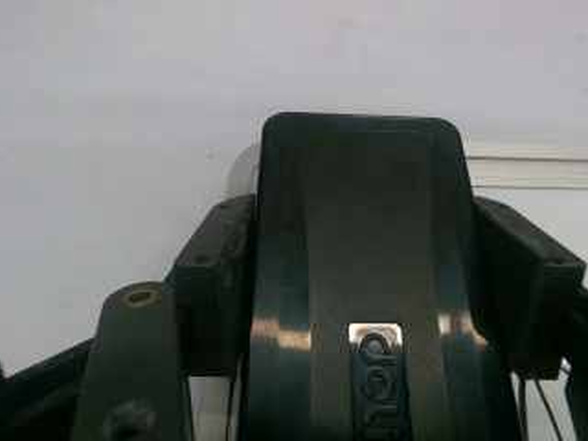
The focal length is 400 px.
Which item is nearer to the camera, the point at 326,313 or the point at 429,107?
the point at 326,313

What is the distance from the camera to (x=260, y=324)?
73mm

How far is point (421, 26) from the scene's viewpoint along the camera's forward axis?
7.07 inches

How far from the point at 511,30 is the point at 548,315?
0.164m

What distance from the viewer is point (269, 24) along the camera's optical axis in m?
0.181

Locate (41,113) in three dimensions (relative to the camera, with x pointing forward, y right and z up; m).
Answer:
(0.155, -0.095, 0.041)

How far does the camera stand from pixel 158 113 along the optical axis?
0.508 ft

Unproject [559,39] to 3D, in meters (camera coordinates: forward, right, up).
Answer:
(0.175, 0.122, 0.083)

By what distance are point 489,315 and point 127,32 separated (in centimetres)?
18.2

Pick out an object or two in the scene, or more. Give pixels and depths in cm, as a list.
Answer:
- black eraser (359, 184): 8.5 cm

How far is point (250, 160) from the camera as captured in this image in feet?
0.409

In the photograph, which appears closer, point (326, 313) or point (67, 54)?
point (326, 313)

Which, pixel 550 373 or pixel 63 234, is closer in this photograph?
pixel 550 373

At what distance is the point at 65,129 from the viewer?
0.495 ft

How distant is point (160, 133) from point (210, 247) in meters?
0.091

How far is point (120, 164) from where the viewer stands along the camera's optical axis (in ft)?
0.469

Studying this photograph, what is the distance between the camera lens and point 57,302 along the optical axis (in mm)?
119
